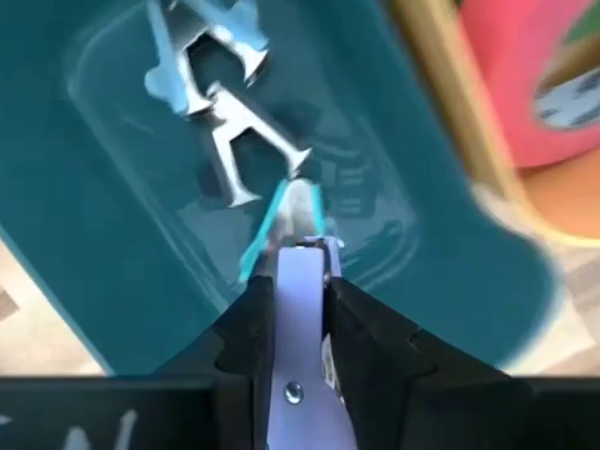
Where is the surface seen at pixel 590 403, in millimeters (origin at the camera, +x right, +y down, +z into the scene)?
(25, 15, 36)

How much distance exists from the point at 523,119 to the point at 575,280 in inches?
4.51

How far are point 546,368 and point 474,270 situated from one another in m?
0.109

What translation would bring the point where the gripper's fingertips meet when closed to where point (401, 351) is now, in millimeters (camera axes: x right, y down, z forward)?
(16, 1, -42)

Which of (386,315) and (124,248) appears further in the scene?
(124,248)

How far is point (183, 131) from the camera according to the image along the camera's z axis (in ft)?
0.612

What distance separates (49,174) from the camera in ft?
0.475

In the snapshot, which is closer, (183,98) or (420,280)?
(183,98)

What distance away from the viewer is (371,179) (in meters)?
0.198

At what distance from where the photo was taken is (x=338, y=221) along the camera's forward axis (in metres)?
0.202

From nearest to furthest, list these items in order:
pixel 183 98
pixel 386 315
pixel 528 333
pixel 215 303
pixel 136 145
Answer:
1. pixel 386 315
2. pixel 528 333
3. pixel 183 98
4. pixel 136 145
5. pixel 215 303

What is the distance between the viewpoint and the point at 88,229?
0.150 metres

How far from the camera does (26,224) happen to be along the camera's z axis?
12.3cm

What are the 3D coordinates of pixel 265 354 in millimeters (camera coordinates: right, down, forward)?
(-6, 24, 74)

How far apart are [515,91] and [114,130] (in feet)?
0.537

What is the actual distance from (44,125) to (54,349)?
0.127 metres

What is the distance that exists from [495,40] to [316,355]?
104 mm

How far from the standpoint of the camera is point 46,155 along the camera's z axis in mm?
149

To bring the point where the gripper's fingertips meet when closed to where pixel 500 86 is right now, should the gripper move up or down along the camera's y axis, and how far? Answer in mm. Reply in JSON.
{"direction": "up", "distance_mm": 64}

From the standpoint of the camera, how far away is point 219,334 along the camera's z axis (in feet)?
0.234

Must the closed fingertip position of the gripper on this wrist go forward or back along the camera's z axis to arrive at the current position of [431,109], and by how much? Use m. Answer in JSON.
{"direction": "forward", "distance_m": 0.039}

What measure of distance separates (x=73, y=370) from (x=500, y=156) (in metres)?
0.230

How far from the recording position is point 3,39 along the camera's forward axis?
0.136 m

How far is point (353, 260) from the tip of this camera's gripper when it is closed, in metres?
0.100

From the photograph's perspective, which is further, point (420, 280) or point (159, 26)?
point (420, 280)

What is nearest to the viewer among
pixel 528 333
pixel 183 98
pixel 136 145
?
pixel 528 333

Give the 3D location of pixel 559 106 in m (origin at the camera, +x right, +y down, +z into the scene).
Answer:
(0.106, -0.048, 0.175)
